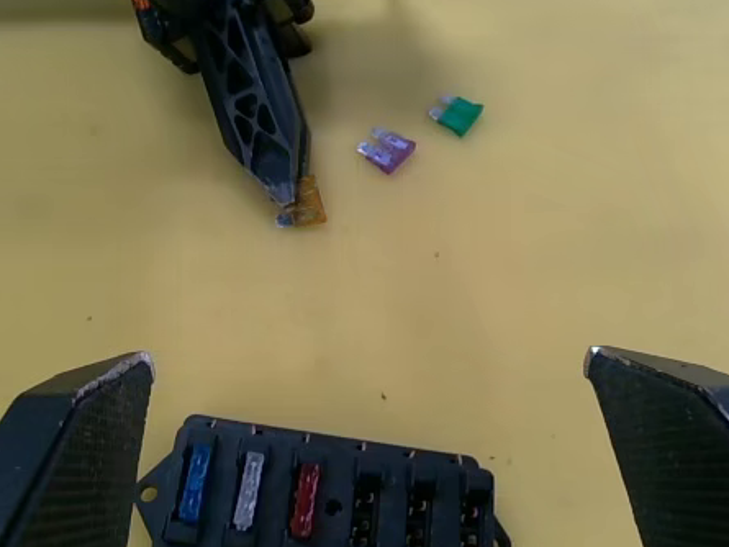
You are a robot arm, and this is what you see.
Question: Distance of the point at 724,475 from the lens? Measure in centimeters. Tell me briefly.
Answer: Maybe 7.2 centimetres.

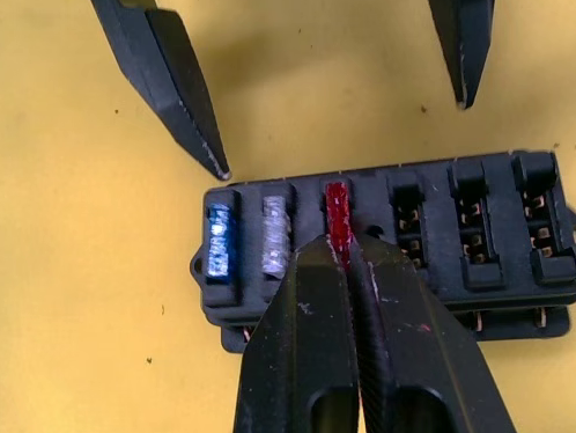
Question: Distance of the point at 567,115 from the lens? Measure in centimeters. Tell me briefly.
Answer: Maybe 13.2 centimetres.

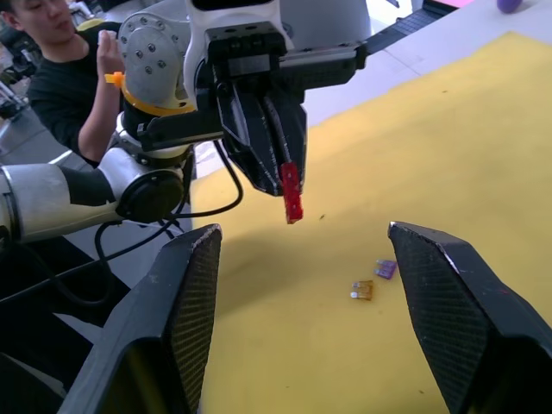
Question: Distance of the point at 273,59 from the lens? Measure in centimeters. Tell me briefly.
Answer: Maybe 16.4 centimetres.

